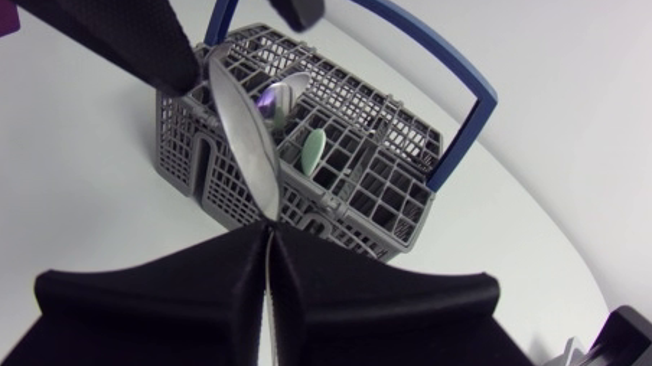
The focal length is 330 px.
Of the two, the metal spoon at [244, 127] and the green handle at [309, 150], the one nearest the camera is the metal spoon.
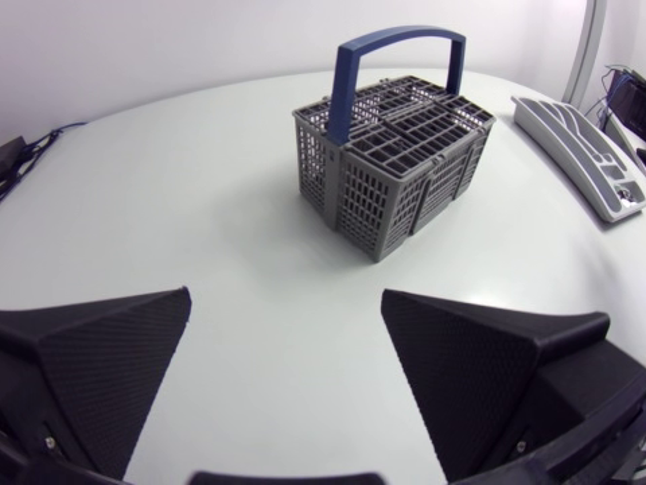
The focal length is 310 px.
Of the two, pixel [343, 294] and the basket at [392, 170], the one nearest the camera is the basket at [392, 170].
